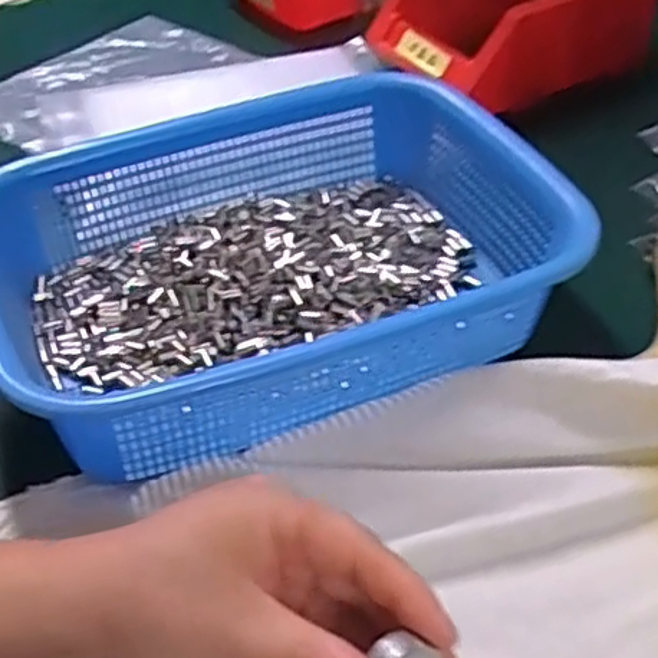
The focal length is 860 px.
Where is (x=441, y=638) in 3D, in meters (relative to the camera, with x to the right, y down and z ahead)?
(0.035, 0.096, 0.265)

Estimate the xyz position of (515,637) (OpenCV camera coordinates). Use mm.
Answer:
(72, 120, 334)

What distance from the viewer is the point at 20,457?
1.464ft

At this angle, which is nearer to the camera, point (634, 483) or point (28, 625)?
point (28, 625)

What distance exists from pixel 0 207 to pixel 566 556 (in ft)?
1.094

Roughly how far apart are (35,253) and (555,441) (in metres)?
0.297

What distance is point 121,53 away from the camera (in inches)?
29.10

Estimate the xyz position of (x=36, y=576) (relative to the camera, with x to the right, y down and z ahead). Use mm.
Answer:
(-95, 81, 275)

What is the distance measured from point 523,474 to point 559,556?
0.038 metres

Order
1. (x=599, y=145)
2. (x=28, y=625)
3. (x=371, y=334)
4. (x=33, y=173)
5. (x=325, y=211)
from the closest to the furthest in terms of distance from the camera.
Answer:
(x=28, y=625) → (x=371, y=334) → (x=33, y=173) → (x=325, y=211) → (x=599, y=145)

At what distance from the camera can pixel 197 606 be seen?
0.843ft

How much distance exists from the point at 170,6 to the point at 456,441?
637 mm

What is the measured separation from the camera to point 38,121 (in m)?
0.643

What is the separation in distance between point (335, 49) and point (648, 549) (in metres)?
0.470

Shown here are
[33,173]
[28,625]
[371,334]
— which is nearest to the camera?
[28,625]

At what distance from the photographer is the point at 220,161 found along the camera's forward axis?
1.672 feet

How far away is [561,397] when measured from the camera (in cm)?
37.7

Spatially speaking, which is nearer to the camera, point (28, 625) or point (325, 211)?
point (28, 625)

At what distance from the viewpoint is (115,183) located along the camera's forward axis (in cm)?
49.1

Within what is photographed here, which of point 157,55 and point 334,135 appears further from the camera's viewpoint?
point 157,55

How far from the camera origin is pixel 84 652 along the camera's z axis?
27.5cm

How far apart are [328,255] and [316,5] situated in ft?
1.196

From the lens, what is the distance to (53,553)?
0.280 m
